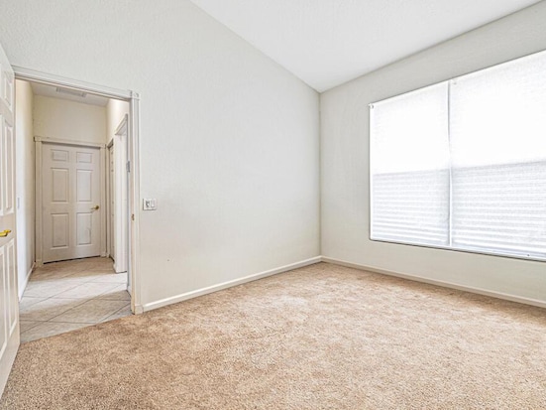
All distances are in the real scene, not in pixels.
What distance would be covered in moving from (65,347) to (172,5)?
11.1 feet

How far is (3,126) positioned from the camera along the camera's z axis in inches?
75.2

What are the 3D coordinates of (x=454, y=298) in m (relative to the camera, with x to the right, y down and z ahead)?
(1.96, 1.01, 3.15)

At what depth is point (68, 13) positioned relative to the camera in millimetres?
2538

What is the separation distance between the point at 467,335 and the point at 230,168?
2.92 m

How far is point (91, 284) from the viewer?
3937 millimetres

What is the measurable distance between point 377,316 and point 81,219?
5.48 metres

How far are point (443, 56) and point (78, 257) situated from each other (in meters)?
6.64

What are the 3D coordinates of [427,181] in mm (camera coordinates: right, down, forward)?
(1961, -301, 3696)

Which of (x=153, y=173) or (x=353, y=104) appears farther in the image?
(x=353, y=104)

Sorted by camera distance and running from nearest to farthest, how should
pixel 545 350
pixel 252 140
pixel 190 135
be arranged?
pixel 545 350 → pixel 190 135 → pixel 252 140

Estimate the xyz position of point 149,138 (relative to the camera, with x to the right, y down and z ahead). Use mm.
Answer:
(-1244, -668, 2981)

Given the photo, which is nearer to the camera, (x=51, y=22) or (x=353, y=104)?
(x=51, y=22)

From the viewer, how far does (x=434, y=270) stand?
3.63 m

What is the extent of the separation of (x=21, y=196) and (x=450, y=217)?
17.5 ft

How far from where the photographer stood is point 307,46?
3858mm

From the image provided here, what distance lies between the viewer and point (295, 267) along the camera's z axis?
462 centimetres

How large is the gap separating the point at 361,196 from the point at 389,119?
115 centimetres

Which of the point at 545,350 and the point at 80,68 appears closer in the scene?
the point at 545,350

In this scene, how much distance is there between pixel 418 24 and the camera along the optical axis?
321 centimetres

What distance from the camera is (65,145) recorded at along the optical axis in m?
5.44

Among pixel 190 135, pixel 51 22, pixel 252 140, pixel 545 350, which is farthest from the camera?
pixel 252 140

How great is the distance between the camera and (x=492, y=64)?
3.08 metres
